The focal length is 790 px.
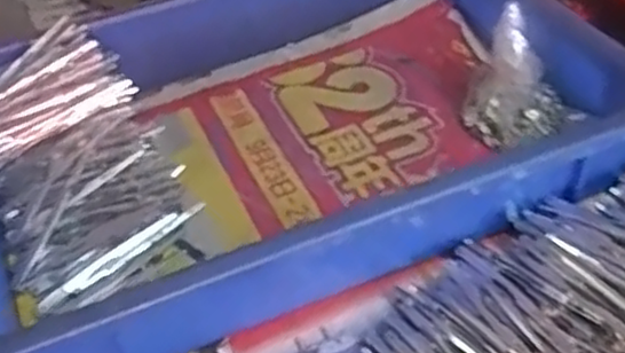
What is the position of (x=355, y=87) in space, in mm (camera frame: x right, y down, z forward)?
(34, -71, 630)

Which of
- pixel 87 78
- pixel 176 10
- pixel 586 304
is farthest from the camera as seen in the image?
pixel 176 10

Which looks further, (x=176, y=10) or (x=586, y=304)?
(x=176, y=10)

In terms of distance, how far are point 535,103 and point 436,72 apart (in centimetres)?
10.4

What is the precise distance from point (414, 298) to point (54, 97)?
28.1 cm

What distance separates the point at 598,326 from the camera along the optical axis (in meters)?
0.416

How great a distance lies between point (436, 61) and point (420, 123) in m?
0.082

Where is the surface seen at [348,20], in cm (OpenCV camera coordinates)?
(3.1, -13.4, 67.7)

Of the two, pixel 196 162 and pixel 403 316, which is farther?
pixel 196 162

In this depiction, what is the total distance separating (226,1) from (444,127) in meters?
0.202

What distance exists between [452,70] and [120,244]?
12.06 inches

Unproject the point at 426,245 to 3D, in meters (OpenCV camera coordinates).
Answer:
(0.069, 0.042, 0.488)

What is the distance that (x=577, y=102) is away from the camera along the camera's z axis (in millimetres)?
557

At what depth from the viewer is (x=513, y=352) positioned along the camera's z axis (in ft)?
1.375

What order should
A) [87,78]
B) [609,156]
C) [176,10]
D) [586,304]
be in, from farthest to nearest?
[176,10]
[87,78]
[609,156]
[586,304]

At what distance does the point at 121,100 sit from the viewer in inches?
20.97

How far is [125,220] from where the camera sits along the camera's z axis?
505 mm

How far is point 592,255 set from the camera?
45.2cm

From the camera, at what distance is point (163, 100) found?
2.074 feet

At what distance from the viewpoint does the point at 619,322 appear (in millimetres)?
416

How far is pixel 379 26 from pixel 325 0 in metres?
0.051

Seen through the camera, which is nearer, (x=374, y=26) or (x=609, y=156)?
(x=609, y=156)

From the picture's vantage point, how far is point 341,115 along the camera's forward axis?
23.91 inches
